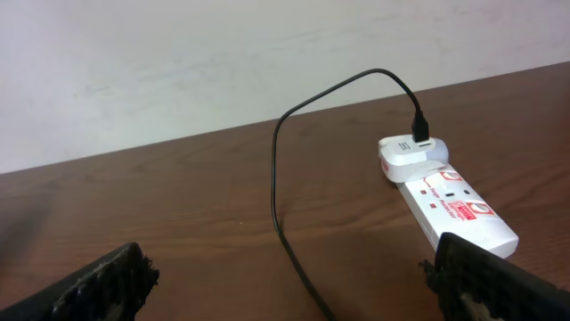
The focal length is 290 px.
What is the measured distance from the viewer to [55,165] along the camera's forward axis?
0.686 m

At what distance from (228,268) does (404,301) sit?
0.568ft

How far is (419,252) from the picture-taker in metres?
0.271

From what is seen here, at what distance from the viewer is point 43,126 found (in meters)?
0.630

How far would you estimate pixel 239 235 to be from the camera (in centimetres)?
34.5

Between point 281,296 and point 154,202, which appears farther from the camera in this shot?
point 154,202

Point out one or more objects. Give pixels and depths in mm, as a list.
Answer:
- socket (459, 209): 275 mm
- white adapter (409, 153): 317 mm
- pale wall (223, 62): 565 mm

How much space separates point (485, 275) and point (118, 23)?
2.098ft

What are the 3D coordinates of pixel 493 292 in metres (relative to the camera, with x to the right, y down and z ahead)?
(0.050, 0.031, 0.067)

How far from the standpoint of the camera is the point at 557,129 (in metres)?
0.381

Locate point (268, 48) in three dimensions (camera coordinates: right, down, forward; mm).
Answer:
(-26, -211, 552)

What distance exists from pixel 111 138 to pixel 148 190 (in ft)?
0.818

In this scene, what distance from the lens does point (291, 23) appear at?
20.84 inches

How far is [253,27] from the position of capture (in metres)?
0.533

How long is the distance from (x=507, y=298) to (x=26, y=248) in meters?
0.568

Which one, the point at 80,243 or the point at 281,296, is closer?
the point at 281,296

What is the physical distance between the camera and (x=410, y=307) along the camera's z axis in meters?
0.232

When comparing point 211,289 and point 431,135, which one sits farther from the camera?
point 431,135
